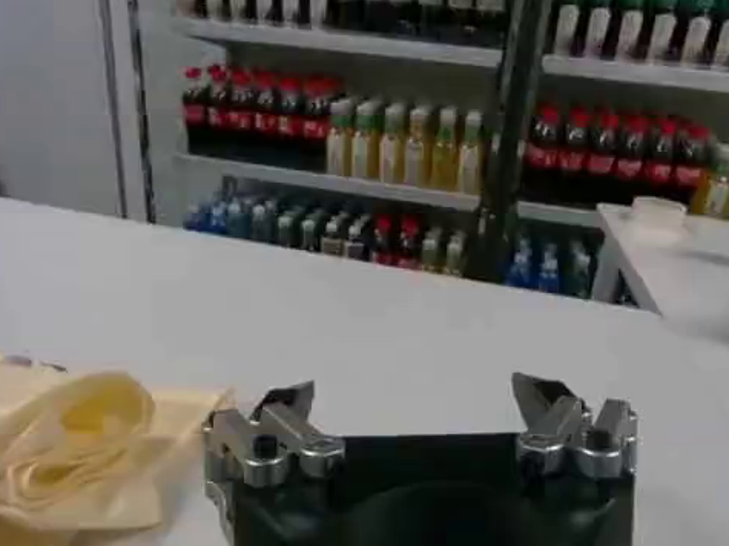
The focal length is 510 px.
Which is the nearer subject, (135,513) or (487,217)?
(135,513)

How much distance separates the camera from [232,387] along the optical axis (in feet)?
1.319

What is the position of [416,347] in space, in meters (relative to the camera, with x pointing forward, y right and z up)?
(0.473, 0.050, -0.070)

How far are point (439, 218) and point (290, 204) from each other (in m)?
0.471

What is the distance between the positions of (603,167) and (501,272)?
36.4 centimetres

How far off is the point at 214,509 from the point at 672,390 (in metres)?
0.390

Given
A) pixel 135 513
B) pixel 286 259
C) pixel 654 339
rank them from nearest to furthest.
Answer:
pixel 135 513
pixel 654 339
pixel 286 259

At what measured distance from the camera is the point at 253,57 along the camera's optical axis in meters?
1.682

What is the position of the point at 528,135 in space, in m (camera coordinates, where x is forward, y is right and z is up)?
(1.166, 0.384, 0.320)

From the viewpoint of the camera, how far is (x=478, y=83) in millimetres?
1553

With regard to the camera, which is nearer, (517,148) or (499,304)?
(499,304)

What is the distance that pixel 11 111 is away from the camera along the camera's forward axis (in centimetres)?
232.9

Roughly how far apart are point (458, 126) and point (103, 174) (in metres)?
1.698

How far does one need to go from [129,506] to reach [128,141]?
87.39 inches

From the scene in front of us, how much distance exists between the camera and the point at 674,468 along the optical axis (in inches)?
13.45

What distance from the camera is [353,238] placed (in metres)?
1.445

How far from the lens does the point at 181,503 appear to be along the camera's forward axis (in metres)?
0.297

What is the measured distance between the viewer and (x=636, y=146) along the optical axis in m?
1.205

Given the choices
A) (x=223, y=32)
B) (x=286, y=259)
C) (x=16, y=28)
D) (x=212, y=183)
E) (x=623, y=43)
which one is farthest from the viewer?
(x=16, y=28)

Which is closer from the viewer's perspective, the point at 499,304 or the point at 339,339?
the point at 339,339

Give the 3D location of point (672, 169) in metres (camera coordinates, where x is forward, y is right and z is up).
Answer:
(1.193, 0.758, 0.255)

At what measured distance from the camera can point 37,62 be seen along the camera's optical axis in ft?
7.264

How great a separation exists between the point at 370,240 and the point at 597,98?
2.498 feet
